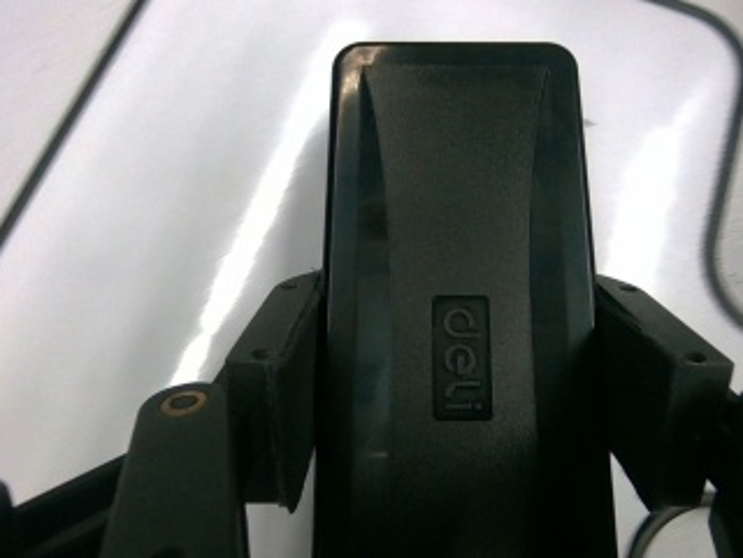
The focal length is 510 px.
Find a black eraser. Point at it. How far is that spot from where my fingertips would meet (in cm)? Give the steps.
Where the fingertips would meet: at (451, 312), depth ≈ 11.4 cm
Black eraser: at (456, 303), depth ≈ 8.0 cm
Ahead = object depth - fingertip depth = 8.0 - 11.4 = -3.4 cm
Right of the fingertips ≈ -0.2 cm
Down from the fingertips ≈ -0.4 cm
Total distance = √(ahead² + right² + down²) = √((-3.4)² + (-0.2)² + (-0.4)²) = 3.4 cm
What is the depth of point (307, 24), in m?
0.135
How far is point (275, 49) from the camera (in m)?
0.134
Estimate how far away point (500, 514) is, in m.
0.074
